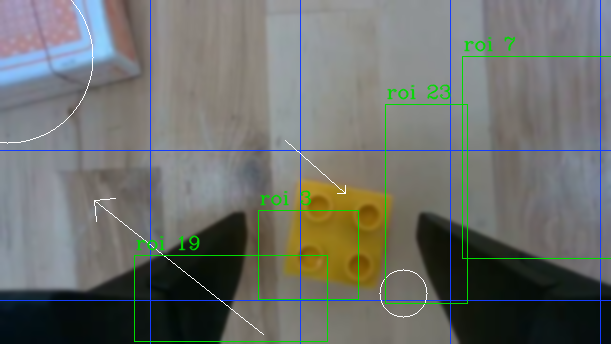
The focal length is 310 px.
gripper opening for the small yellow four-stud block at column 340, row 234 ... 3.1 centimetres.
